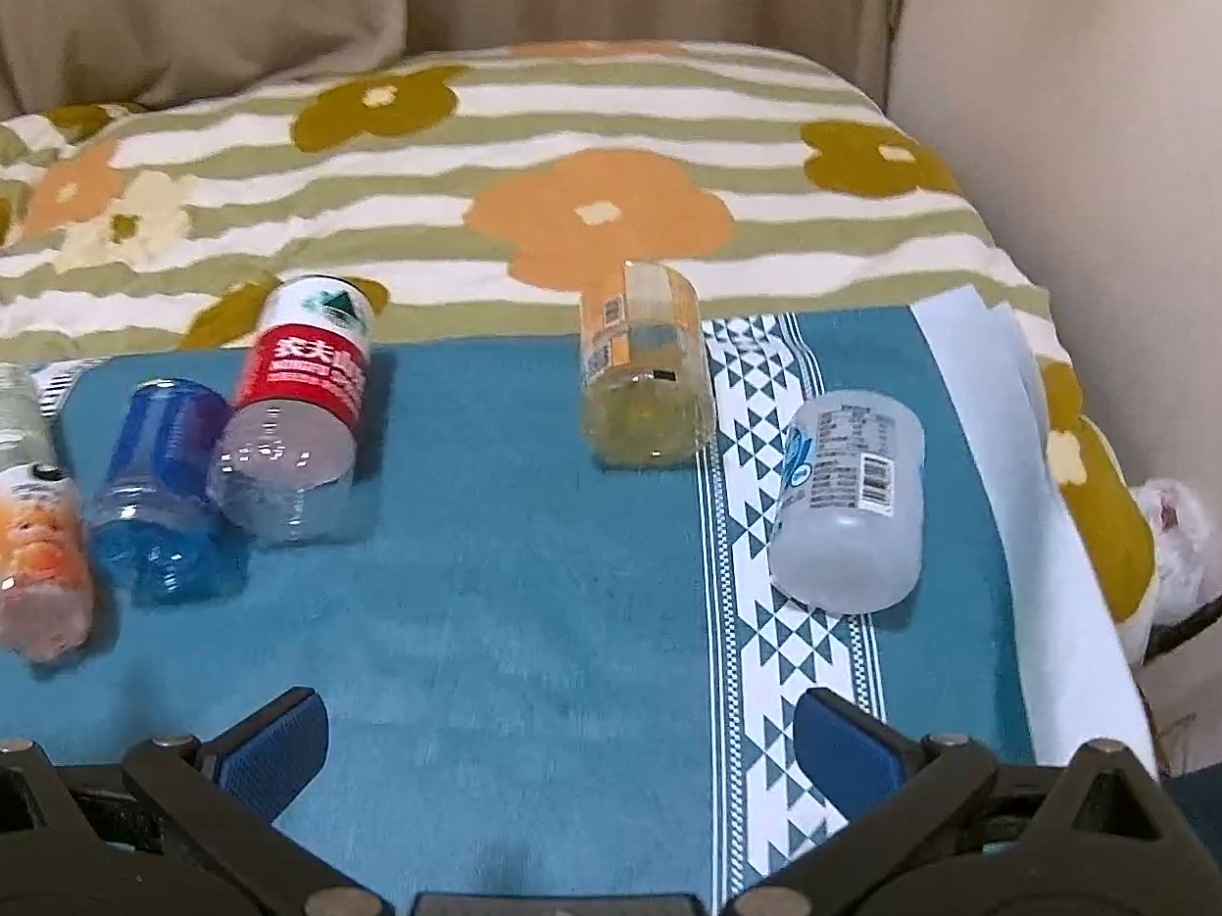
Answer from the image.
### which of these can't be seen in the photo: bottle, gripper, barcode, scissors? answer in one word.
scissors

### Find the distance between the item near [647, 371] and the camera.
About 28.8 centimeters.

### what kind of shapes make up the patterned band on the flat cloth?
triangles and zigzags

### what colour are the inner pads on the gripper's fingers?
the pads are dark blue.

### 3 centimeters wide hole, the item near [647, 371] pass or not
No.

